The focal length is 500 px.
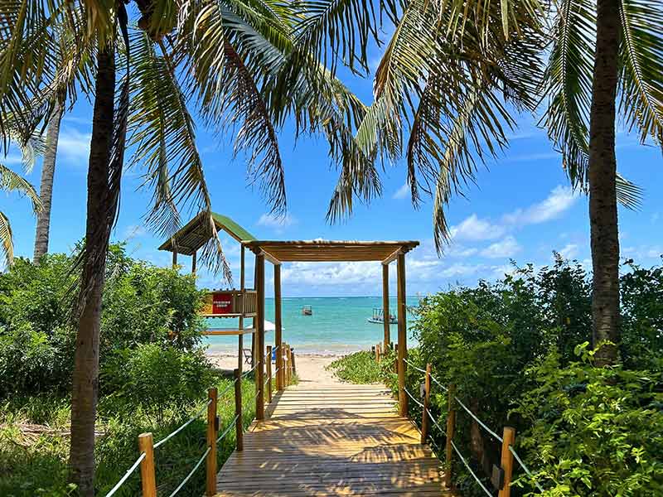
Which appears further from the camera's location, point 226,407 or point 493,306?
point 226,407

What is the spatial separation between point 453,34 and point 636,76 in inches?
112

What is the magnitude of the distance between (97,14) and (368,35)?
7.03ft

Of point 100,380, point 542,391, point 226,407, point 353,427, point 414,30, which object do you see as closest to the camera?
point 542,391

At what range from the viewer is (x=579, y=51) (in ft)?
17.2

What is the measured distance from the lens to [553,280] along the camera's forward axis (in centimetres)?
458

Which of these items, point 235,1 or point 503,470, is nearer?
point 503,470

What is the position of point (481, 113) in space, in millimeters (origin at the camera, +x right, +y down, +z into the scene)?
(1275, -1155, 4266)

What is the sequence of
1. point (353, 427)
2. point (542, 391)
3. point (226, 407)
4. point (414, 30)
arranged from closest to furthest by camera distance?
point (542, 391) < point (414, 30) < point (353, 427) < point (226, 407)

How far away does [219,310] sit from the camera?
562 inches

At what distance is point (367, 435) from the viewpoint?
6.42m

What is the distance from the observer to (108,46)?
14.4 ft

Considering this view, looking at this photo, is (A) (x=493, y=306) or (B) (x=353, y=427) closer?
(A) (x=493, y=306)

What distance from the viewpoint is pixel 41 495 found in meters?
4.69

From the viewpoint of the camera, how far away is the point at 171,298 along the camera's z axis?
9602 millimetres

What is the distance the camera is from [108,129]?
466 cm

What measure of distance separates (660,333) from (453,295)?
216cm

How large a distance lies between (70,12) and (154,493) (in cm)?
284

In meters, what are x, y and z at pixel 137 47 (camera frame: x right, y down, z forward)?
(-2.22, -2.30, 5.72)

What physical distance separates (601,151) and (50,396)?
8924 mm

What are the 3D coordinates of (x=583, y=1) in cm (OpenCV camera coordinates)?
(240, -235, 476)

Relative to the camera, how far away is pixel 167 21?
392 centimetres

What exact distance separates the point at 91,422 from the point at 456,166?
4.12 m
